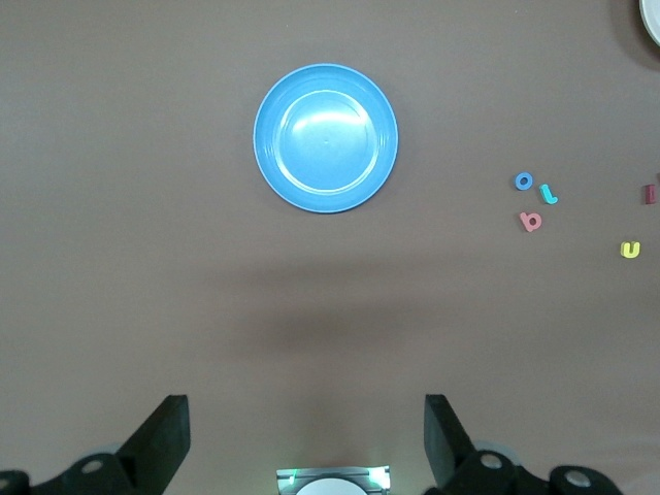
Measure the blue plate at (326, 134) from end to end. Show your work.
True size ≈ 19.8 cm
Endpoints: (325, 64), (325, 212)
Size in pixels = 212 − 64 = 148 px
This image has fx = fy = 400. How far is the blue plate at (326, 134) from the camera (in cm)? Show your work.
Depth = focal length × true size / size in pixels = 400 × 19.8 / 148 = 53.5 cm
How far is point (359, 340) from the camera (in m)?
0.63
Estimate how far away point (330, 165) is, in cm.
57.0
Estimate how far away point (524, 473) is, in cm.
10.5
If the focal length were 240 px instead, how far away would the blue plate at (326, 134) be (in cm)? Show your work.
Depth = focal length × true size / size in pixels = 240 × 19.8 / 148 = 32.1 cm
